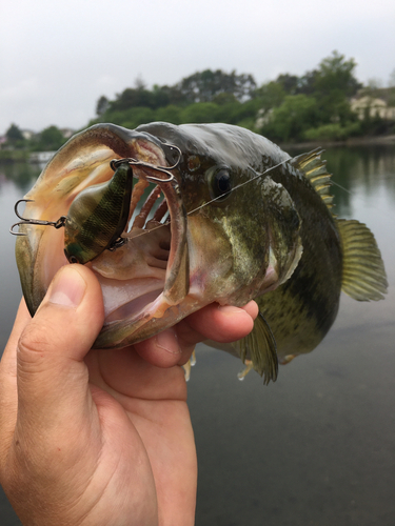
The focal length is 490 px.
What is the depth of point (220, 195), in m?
0.191
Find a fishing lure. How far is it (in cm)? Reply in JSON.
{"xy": [100, 213], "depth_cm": 16.2}
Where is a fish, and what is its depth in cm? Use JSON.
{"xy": [202, 236], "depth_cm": 18.1}
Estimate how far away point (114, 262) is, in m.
0.190
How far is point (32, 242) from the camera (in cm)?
17.6
